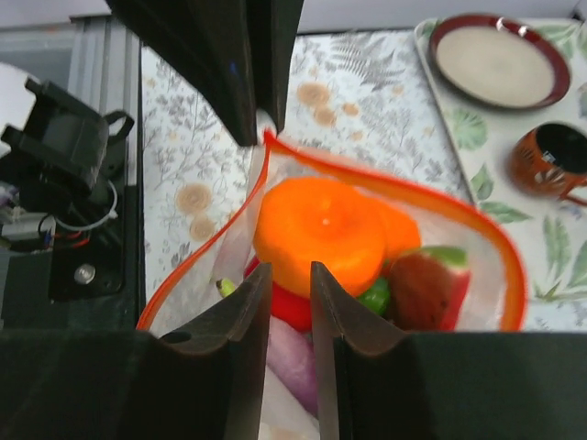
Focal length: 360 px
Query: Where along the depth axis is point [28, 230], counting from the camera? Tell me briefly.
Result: The camera sees point [28, 230] at a depth of 37.6 centimeters.
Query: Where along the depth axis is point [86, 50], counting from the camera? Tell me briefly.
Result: The camera sees point [86, 50] at a depth of 50.1 centimeters.
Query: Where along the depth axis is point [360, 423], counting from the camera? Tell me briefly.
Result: The camera sees point [360, 423] at a depth of 6.1 centimeters.
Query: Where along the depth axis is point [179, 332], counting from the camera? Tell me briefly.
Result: The camera sees point [179, 332] at a depth of 7.6 centimeters.
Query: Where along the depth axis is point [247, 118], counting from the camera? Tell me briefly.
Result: The camera sees point [247, 118] at a depth of 14.7 centimeters.
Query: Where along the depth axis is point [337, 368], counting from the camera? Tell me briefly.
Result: The camera sees point [337, 368] at a depth of 7.2 centimeters.
